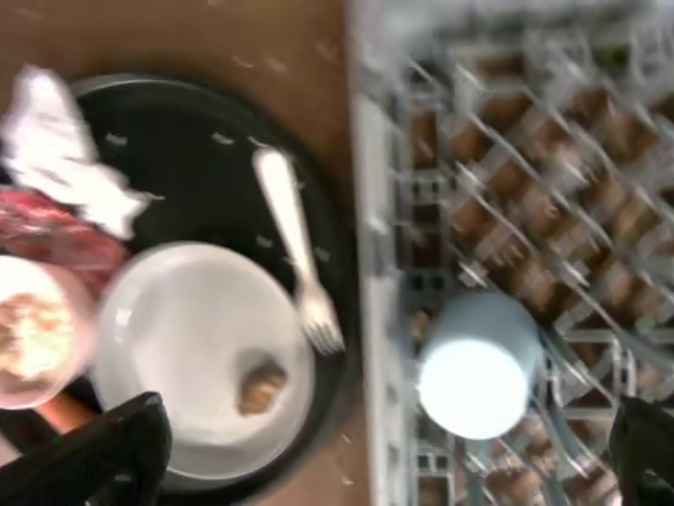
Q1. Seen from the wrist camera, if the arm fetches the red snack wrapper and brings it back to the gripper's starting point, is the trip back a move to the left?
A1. no

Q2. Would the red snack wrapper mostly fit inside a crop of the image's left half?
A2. yes

